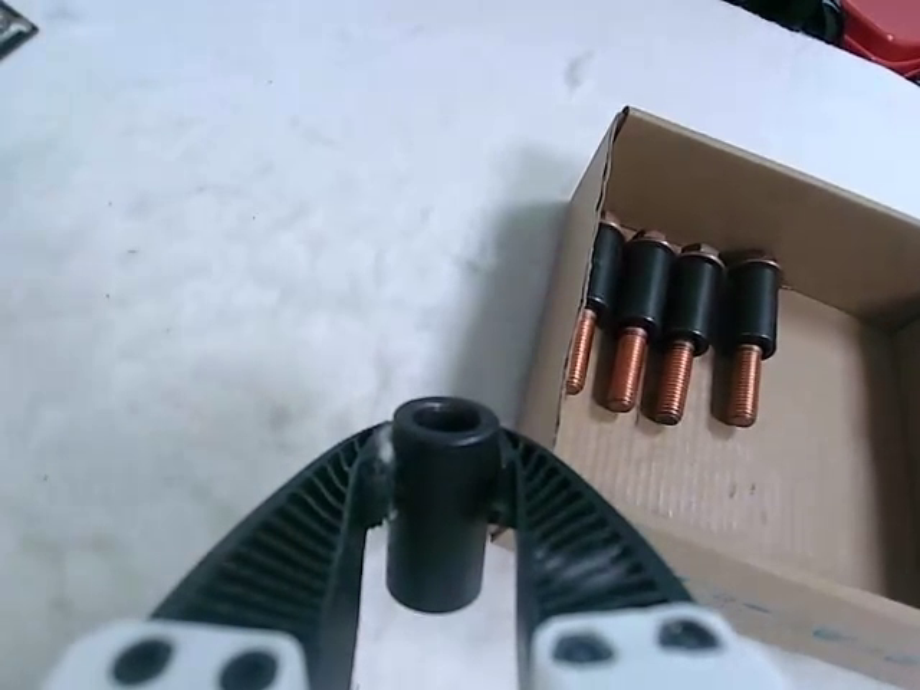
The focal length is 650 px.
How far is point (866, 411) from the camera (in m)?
0.253
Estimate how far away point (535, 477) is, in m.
0.115
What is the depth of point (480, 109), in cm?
28.2
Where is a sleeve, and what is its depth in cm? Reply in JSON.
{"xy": [439, 532], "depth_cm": 12.7}
